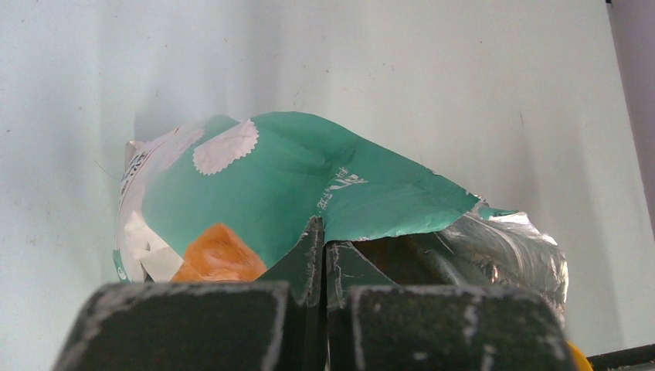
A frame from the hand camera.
Query: How much distance separates the camera from the spot at pixel [500, 34]?
Result: Looking through the camera, the spot at pixel [500, 34] is about 57.6cm away.
Query: How much distance separates the camera from the spot at pixel [517, 107]?
Result: Looking through the camera, the spot at pixel [517, 107] is about 55.9cm away.
Query: How much distance separates the camera from the spot at pixel [18, 277]?
Result: Looking through the camera, the spot at pixel [18, 277] is about 35.8cm away.
Query: How much distance separates the camera from the spot at pixel [218, 42]?
Result: Looking through the camera, the spot at pixel [218, 42] is about 45.4cm away.
